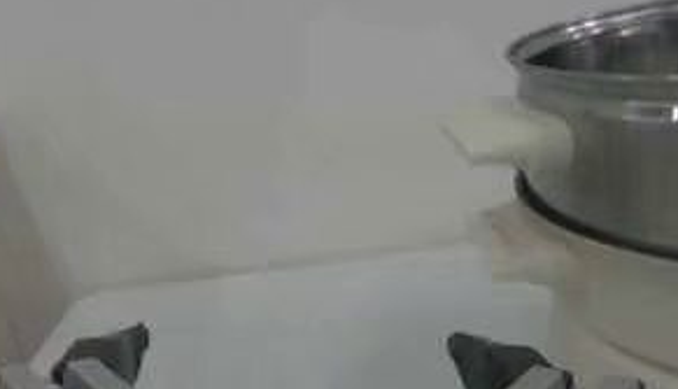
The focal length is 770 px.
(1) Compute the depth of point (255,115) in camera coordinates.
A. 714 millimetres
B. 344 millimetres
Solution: A
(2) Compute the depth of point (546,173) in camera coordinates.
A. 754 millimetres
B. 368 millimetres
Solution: B
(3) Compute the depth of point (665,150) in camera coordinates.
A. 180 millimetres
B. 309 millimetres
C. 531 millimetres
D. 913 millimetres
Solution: B
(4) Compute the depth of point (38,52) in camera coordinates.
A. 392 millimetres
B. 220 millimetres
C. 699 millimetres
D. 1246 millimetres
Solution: C
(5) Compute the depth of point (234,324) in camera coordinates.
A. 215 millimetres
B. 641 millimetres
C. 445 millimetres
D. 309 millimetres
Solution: B
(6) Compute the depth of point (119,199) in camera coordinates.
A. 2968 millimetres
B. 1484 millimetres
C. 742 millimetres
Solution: C
